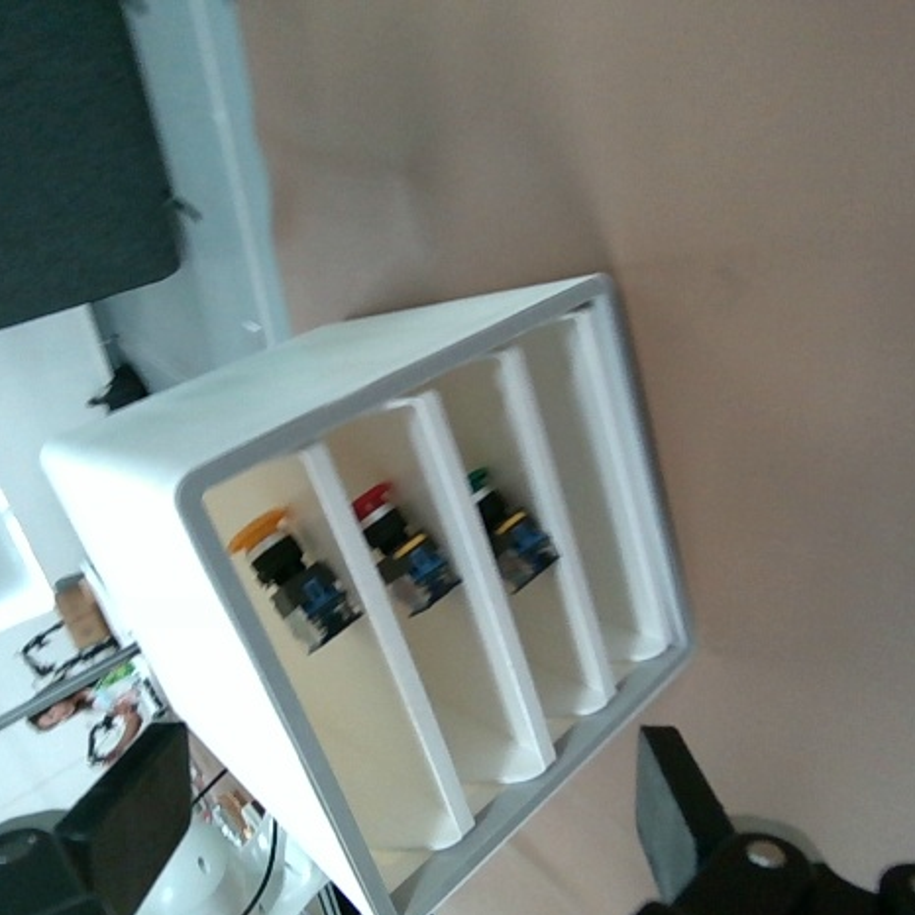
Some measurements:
How far does the button at pixel (289, 570) sit to either side of the jaws? A rough figure will do. Answer in a sentence.
=> To be in line with the button at pixel (289, 570), the fingertips should slide 9 centimeters left.
tcp to the button at pixel (289, 570) along the approach axis, how far
A rough figure will do. Answer in a sentence.
=> The approach-axis offset between the TCP and the button at pixel (289, 570) is 26 centimeters.
